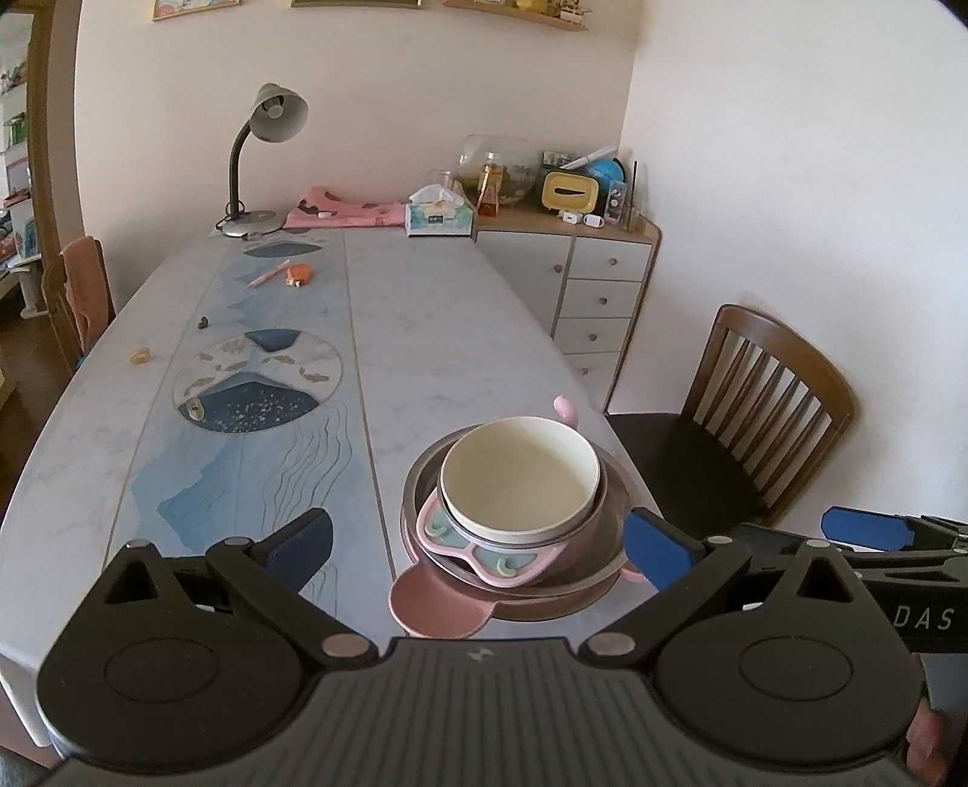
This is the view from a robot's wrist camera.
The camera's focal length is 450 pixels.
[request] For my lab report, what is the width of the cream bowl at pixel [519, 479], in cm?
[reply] 11.0
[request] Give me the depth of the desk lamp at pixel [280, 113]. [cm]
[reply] 82.9
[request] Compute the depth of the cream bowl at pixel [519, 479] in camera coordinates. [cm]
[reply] 31.7
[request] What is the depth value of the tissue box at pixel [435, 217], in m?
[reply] 1.049
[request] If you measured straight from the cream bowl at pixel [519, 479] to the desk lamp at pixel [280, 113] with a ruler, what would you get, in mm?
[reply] 1024
